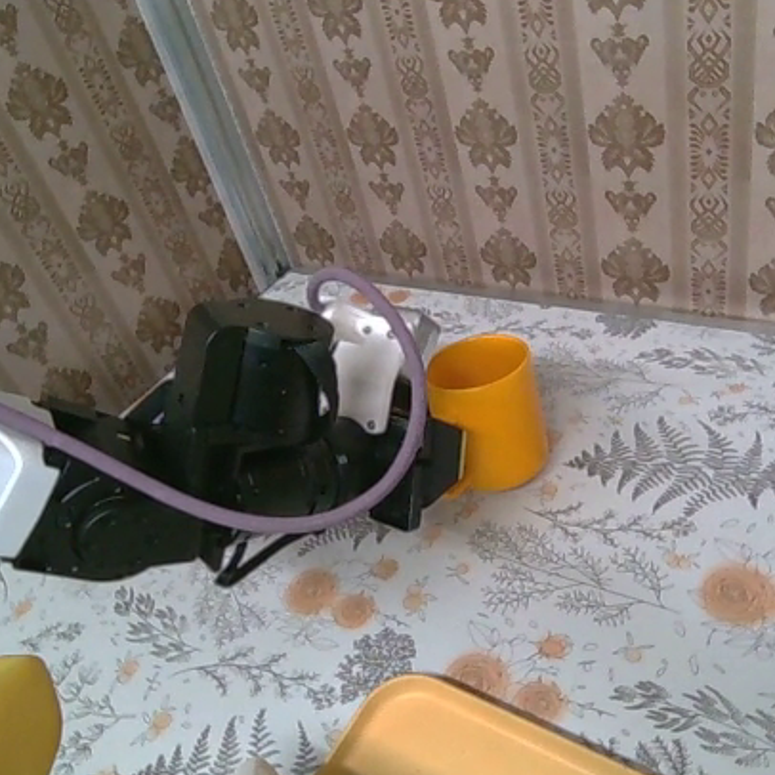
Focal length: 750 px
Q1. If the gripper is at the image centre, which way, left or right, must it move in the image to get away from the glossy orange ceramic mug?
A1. left

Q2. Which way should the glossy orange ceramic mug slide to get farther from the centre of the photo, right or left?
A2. right

